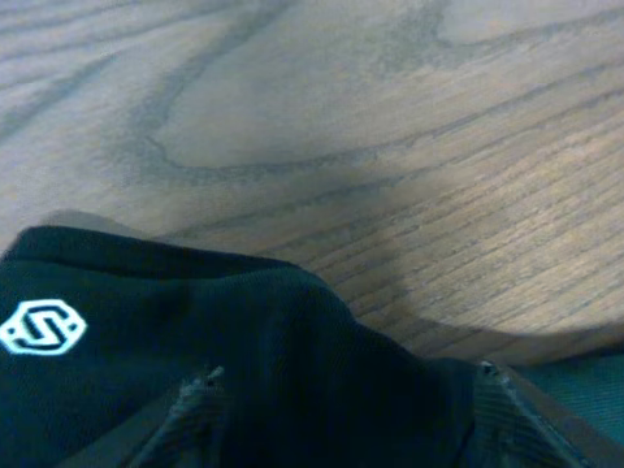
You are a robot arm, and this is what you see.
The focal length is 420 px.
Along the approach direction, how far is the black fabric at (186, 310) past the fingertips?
0.9 inches ahead.
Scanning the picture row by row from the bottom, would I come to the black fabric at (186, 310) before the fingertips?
Nope.
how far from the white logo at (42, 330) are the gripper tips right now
The white logo at (42, 330) is 3.2 inches away.
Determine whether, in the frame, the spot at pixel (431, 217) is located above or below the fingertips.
In the frame, the spot at pixel (431, 217) is above the fingertips.
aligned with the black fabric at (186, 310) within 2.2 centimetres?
Nope
